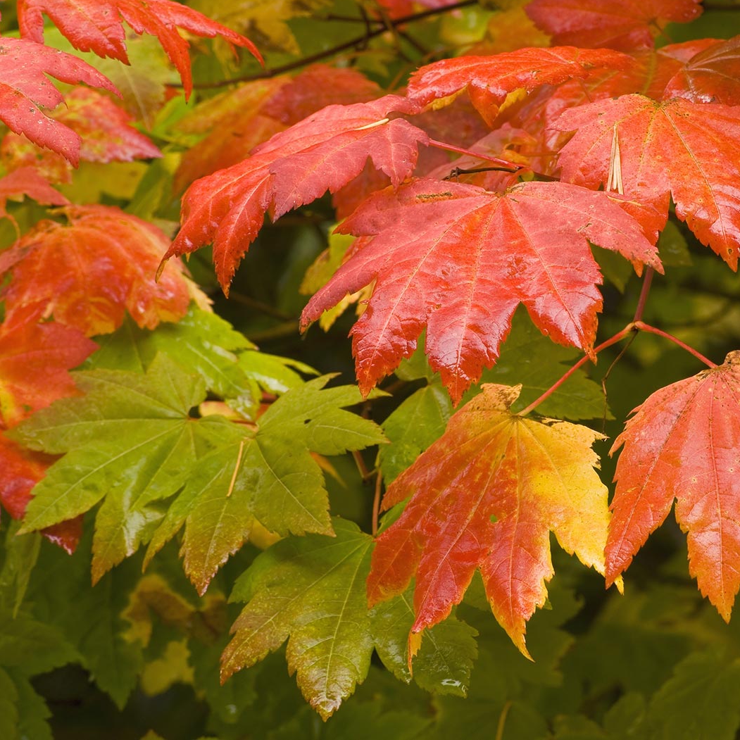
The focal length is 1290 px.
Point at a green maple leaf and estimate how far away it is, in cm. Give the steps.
Position in the image: (336, 622)
Endpoints: (235, 588), (469, 669)
Span in the image = √((469 − 235)² + (669 − 588)²) = 248 px
True span ≈ 7.0 cm
Distance from the camera = focal length × true span / span in the image = 1290 × 7.0 / 248 = 36.4 cm
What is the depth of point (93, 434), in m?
0.409
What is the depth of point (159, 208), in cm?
53.6
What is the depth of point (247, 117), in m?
0.508
